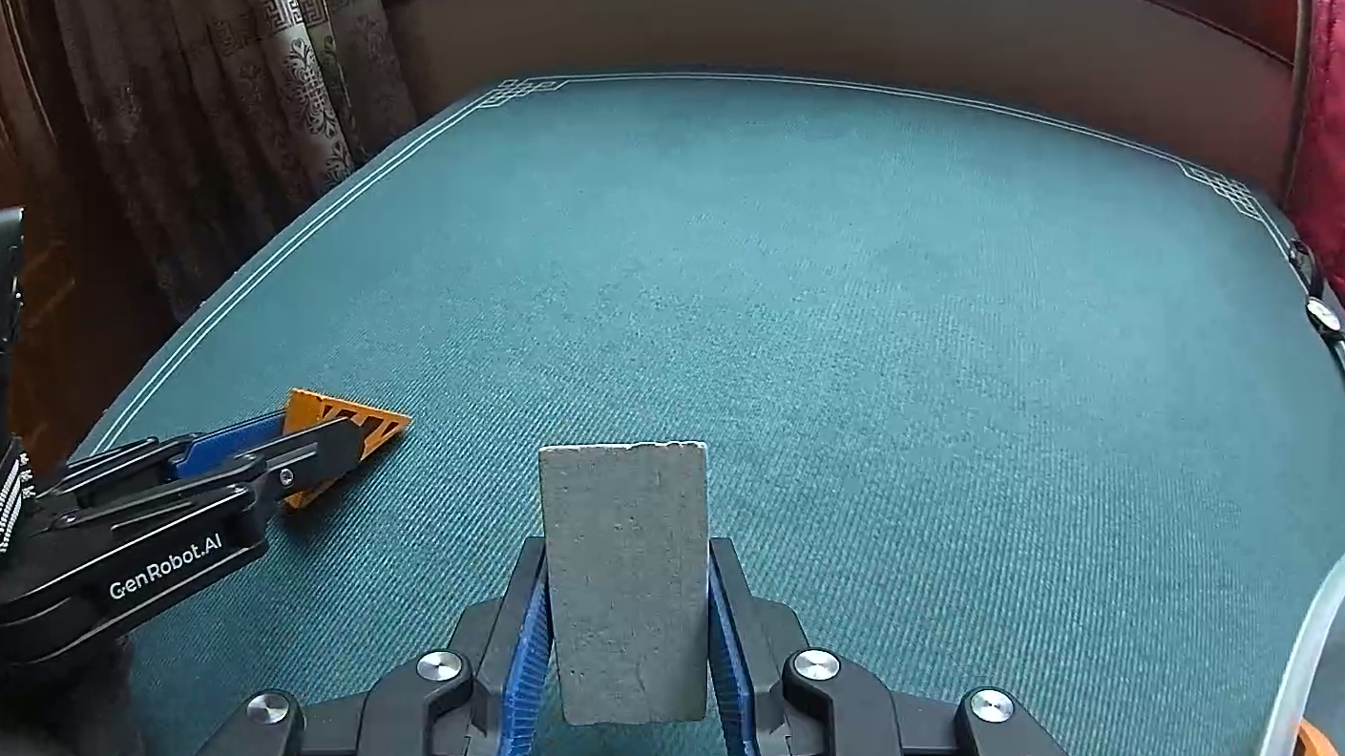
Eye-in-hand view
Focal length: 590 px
Operator: How much is the width of the grey block at pixel (626, 580)? In inches, please.
Robot: My estimate is 1 inch.
Operator: For this image, determine the depth of the orange block at pixel (343, 417). In inches, please.
Robot: It's 7 inches away.
Operator: what's the real distance the grey block at pixel (626, 580) to the orange block at pixel (343, 417)
In inches, please.
Robot: Best guess: 5 inches.
